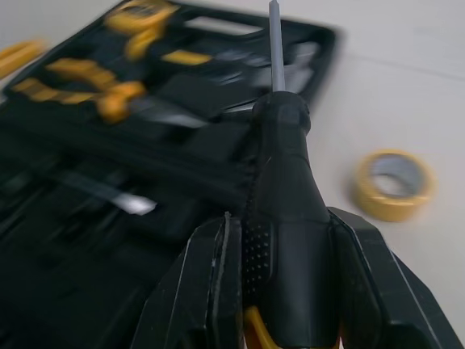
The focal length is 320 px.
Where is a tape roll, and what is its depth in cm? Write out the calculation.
Position in the image: (393, 181)
Edges: (365, 158), (416, 209)
Apparent span = sqrt((416 - 365)^2 + (209 - 158)^2) = 72 px
Physical span: about 4.6 cm
Depth = focal length * physical span / apparent span = 320 * 4.6 / 72 = 20.4 cm
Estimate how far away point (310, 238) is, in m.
0.076
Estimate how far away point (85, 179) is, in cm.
20.7
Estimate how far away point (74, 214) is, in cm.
19.5
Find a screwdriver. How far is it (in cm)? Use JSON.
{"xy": [291, 321], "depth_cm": 6.7}
